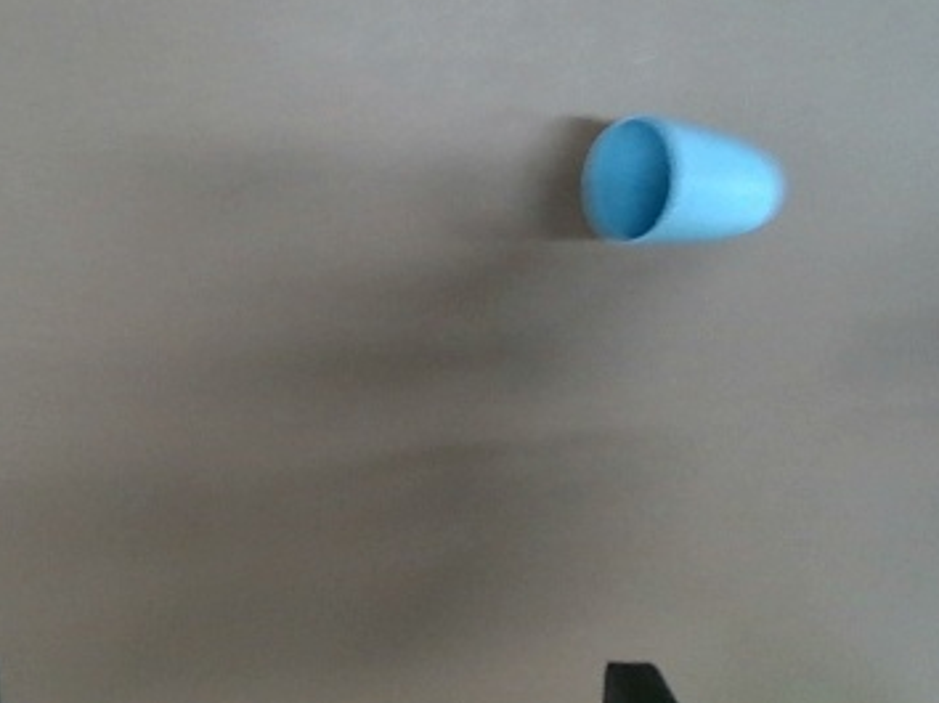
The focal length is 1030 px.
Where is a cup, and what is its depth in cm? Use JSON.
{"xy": [661, 179], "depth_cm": 62.8}
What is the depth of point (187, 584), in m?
0.609
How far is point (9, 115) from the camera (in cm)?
51.6
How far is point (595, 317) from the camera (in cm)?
68.5
